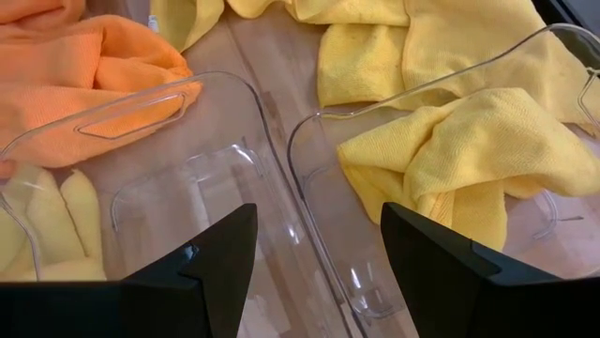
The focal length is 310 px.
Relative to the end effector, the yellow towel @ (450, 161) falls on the right.
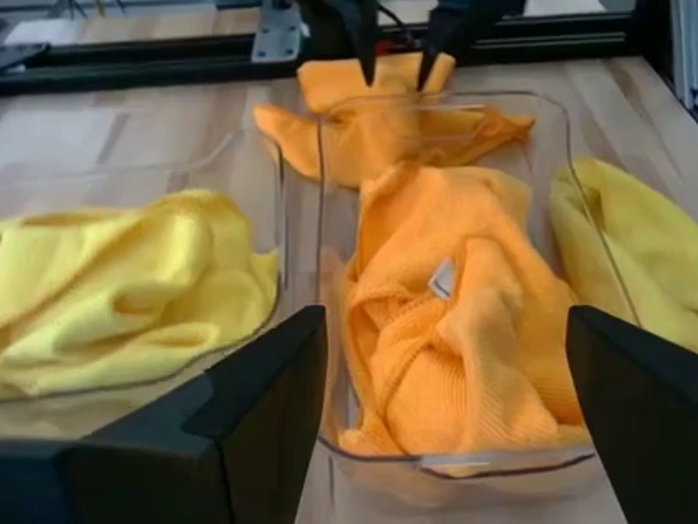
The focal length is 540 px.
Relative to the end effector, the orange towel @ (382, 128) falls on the left.
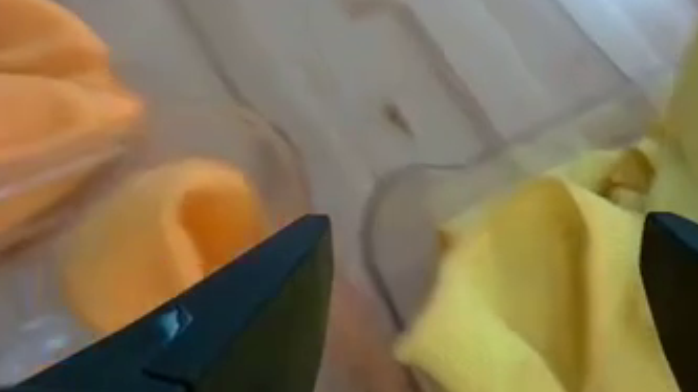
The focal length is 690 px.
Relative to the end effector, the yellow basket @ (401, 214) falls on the left.
